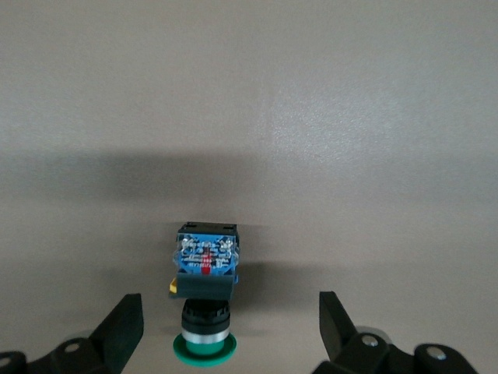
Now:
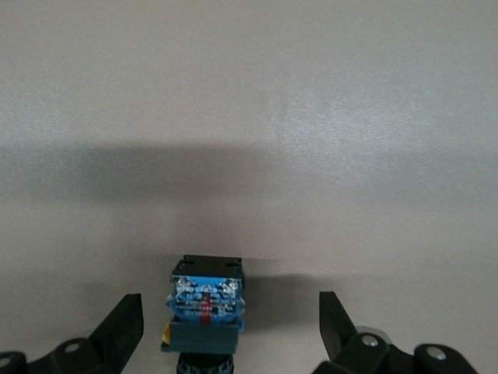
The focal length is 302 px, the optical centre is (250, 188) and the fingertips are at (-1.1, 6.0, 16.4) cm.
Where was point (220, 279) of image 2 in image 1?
[218, 237]
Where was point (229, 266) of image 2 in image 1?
[225, 228]
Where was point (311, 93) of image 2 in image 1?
[301, 94]
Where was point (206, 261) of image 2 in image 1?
[206, 225]
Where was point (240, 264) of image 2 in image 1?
[235, 229]
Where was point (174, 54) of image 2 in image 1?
[178, 55]
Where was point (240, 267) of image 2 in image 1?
[235, 230]
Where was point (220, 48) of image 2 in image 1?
[217, 49]
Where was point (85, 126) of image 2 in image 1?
[101, 131]
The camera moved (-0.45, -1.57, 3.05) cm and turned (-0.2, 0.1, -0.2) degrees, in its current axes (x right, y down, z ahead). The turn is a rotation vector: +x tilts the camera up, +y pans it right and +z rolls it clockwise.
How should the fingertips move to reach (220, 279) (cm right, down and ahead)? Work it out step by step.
Same point in image 1: (218, 237)
Lens distortion: small
Corrected for the turn = (218, 237) rotated by (0.2, -0.1, 0.2) degrees = (217, 236)
Disparity in y = 236 − 279 = -43 px
Pixels from centre = 236 − 188 = 48 px
Depth = (focal length × move down − pixels from centre × move ahead) ÷ disparity = (302 × (-1.57) − 48 × 3.05) ÷ (-43) = (-474.14 − 146.4) ÷ (-43) = -620.54 ÷ (-43) = 14.4 cm
Right of the camera = (x − centre x) × depth ÷ focal length = (220 − 250) × 14.4 ÷ 302 = -1.4 cm
Down from the camera = (y − centre y) × depth ÷ focal length = (279 − 188) × 14.4 ÷ 302 = 4.3 cm
Offset = (right, down, depth) − fingertips = (-1.4, 4.3, 14.4) − (-1.1, 6.0, 16.4) = (-0.3, -1.7, -2.0) cm
Would closing now pinch that exact spot? no
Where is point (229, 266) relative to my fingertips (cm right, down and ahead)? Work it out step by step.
Same point in image 1: (225, 228)
Lens distortion: small
Corrected for the turn = (225, 228) rotated by (0.2, -0.1, 0.2) degrees = (224, 227)
Disparity in y = 227 − 266 = -39 px
Pixels from centre = 227 − 188 = 39 px
Depth = (focal length × move down − pixels from centre × move ahead) ÷ disparity = (302 × (-1.57) − 39 × 3.05) ÷ (-39) = (-474.14 − 118.95) ÷ (-39) = -593.09 ÷ (-39) = 15.2 cm
Right of the camera = (x − centre x) × depth ÷ focal length = (229 − 250) × 15.2 ÷ 302 = -1.1 cm
Down from the camera = (y − centre y) × depth ÷ focal length = (266 − 188) × 15.2 ÷ 302 = 3.9 cm
Offset = (right, down, depth) − fingertips = (-1.1, 3.9, 15.2) − (-1.1, 6.0, 16.4) = (0.0, -2.1, -1.2) cm
Would closing now pinch that exact spot? no
